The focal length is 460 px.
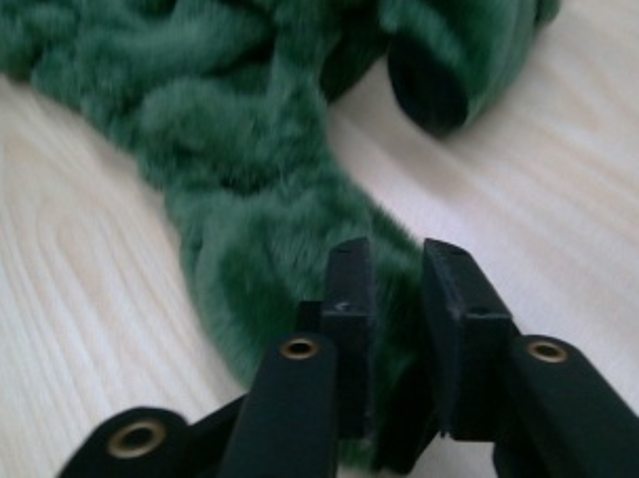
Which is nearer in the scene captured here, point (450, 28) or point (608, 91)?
point (450, 28)

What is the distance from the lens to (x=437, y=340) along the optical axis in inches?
3.19

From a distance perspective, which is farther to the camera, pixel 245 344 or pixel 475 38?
pixel 475 38

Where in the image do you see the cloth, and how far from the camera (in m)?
[241,148], 0.137 m

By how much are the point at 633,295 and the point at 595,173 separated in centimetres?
4.4

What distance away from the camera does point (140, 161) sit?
161mm

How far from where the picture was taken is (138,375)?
138 mm

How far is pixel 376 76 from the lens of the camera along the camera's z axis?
0.182 metres

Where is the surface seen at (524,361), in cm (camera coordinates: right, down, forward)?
(2.9, 1.7, 6.3)

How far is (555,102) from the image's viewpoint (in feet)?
0.542

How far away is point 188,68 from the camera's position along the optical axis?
6.19 inches

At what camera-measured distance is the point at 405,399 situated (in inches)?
3.43

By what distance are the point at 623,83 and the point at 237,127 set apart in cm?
14.4

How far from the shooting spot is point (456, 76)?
0.448 ft

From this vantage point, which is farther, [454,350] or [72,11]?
[72,11]

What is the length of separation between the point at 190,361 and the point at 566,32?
190mm

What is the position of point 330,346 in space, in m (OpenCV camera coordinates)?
(0.002, 0.016, 0.067)

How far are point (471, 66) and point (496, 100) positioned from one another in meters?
0.039
